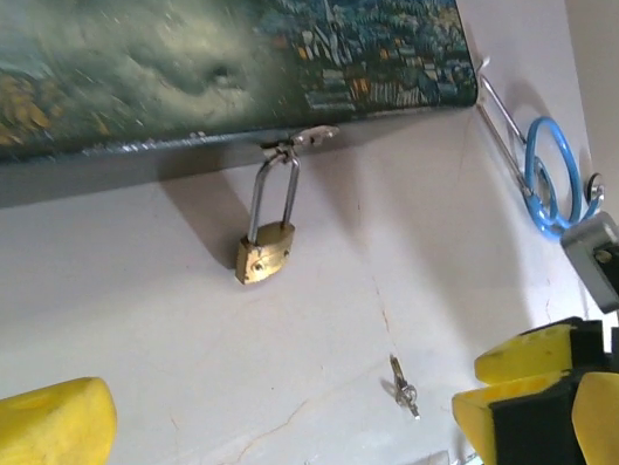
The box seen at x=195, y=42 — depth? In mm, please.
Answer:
144 mm
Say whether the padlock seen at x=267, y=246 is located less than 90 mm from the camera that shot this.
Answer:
no
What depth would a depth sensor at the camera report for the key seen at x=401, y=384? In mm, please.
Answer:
304 mm
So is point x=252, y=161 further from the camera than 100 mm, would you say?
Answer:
yes
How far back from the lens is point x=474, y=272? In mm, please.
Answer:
374 mm
